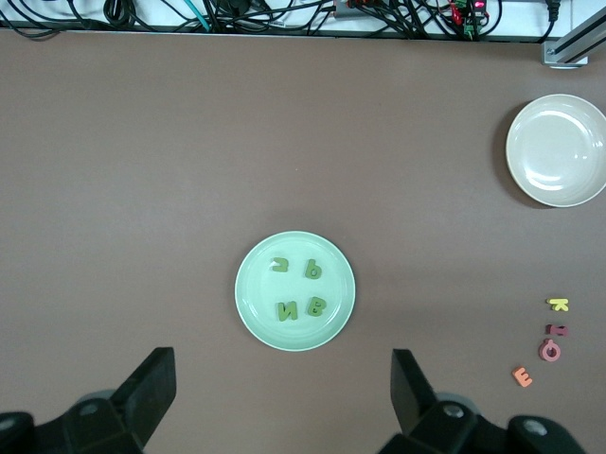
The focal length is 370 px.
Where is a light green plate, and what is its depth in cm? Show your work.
Position in the image: (295, 284)
Edges: (235, 291), (354, 291)
Apparent size = 354 - 235 = 119 px
Actual size ≈ 19.9 cm
Distance from the camera = focal length × actual size / apparent size = 370 × 19.9 / 119 = 61.9 cm
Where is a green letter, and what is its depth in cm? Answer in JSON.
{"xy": [285, 309], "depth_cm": 62.5}
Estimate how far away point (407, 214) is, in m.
0.647
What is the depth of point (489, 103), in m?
0.660
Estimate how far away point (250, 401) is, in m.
0.627
